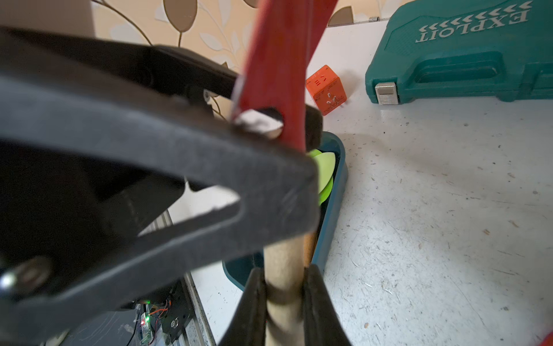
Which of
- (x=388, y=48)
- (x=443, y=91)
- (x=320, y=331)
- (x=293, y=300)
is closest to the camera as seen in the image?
(x=320, y=331)

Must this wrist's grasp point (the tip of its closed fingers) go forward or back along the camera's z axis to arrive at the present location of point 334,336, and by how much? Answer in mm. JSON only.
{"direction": "back", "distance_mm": 44}

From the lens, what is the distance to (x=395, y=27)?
0.343 m

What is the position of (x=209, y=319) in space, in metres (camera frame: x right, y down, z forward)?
(-0.127, 0.249, 0.344)

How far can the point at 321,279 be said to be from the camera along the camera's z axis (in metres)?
0.074

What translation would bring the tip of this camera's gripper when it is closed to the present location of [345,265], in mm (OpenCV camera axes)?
(88, 73, 172)

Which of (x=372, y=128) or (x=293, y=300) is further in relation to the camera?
(x=372, y=128)

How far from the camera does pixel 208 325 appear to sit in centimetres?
34.2

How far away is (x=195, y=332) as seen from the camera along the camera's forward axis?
0.346 metres

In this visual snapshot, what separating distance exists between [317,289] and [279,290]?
14 millimetres

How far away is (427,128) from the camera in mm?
289

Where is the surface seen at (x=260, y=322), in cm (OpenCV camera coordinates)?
(-0.7, 4.7, 6.4)

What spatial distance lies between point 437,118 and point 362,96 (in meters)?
0.134

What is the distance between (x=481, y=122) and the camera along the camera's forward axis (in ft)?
0.841

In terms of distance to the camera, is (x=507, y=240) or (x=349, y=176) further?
(x=349, y=176)

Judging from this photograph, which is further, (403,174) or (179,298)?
(179,298)

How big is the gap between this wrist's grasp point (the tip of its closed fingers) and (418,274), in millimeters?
213

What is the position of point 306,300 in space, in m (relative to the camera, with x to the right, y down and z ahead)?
(0.009, 0.045, 0.072)

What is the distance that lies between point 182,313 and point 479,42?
2.020 feet

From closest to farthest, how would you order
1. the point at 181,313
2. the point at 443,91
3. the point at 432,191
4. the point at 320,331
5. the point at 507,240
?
1. the point at 320,331
2. the point at 507,240
3. the point at 432,191
4. the point at 443,91
5. the point at 181,313

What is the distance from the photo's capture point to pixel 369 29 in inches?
18.26

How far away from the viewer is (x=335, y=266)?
0.894ft

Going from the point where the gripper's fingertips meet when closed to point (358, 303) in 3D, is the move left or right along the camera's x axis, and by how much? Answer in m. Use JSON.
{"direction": "right", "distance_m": 0.095}

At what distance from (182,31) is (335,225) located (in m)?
0.587

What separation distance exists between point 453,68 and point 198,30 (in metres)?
0.588

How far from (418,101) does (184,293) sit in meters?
0.540

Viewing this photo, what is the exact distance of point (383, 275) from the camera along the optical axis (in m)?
0.240
